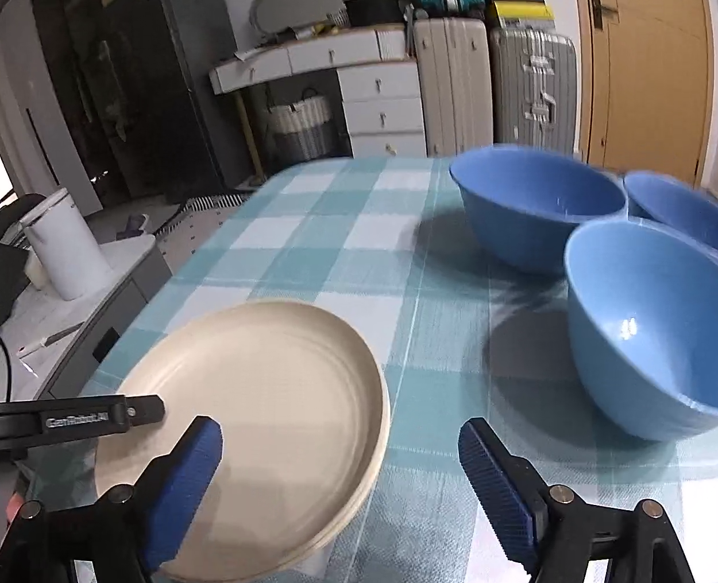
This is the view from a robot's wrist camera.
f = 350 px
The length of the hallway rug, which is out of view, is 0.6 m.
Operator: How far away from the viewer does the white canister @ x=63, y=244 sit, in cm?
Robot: around 52.4cm
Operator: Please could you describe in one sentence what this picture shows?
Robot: A gripper with two blue-padded fingers is held over a table with a teal and white checked cloth, where a cream plate and several blue bowls sit, with drawers and suitcases in the background.
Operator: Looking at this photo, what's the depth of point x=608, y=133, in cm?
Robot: around 148.4cm
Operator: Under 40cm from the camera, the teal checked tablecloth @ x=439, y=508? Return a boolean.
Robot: true
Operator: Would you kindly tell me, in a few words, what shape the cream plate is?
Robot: Round and shallow
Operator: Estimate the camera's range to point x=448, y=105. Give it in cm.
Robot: around 128.8cm
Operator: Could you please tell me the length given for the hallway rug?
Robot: 0.6 m
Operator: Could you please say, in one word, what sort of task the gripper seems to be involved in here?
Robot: Tableware-handling
